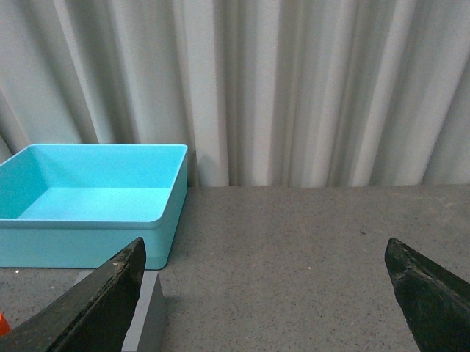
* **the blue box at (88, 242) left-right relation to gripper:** left
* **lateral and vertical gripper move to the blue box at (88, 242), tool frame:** 0.213 metres to the left, 0.207 metres down
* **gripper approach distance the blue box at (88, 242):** 0.228 metres
